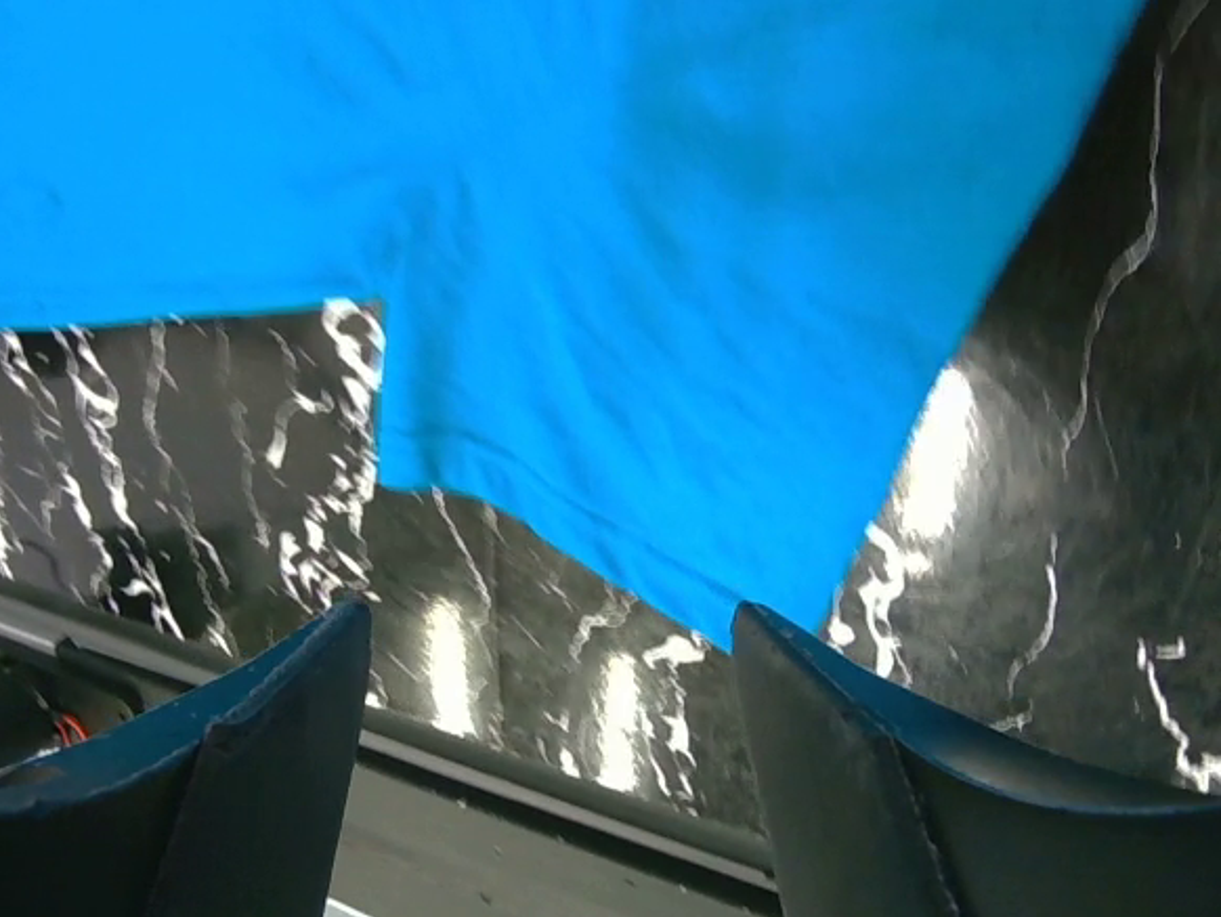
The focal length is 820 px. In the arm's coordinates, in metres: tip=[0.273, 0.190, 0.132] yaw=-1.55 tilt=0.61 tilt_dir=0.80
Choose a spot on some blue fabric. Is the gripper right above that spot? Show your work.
Blue fabric: at (682, 246)
Going straight down, the gripper lands at: (728, 422)
Error right in the image ≈ -0.015 m
Error up in the image ≈ 0.050 m
Image right, in the arm's axes = (cos(yaw), sin(yaw)) = (cos(-1.55), sin(-1.55)) = (0.021, -1.000)
Image up, in the arm's axes = (-sin(yaw), cos(yaw)) = (1.000, 0.021)
Move = error right × image right + error up × image up = -0.015 × (0.021, -1.000) + 0.050 × (1.000, 0.021) = (0.050, 0.016) m
Target = tip + move = (0.273, 0.190) + (0.050, 0.016) = (0.323, 0.206) m
Length of the move = √(0.050² + 0.016²) = 0.052 m
Lined up (within 0.02 m)? 0.052 ≥ 0.02, so no
